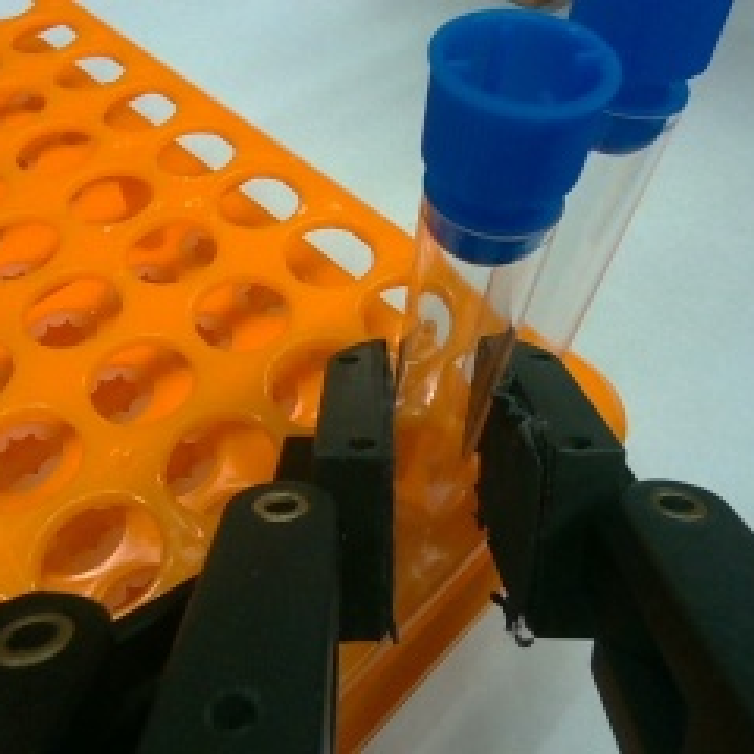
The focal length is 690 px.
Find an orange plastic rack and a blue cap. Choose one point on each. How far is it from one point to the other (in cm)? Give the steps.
Orange plastic rack: at (48, 281), depth ≈ 13.2 cm
Blue cap: at (523, 70), depth ≈ 5.5 cm
Offset across the image ≈ 7.5 cm
Depth offset = 13.2 - 5.5 = 7.7 cm
Distance = √(offset across the image² + depth offset²) = √(7.5² + 7.7²) = 10.7 cm
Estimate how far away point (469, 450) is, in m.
0.091
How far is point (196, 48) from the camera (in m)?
0.268
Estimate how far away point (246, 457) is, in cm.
11.4
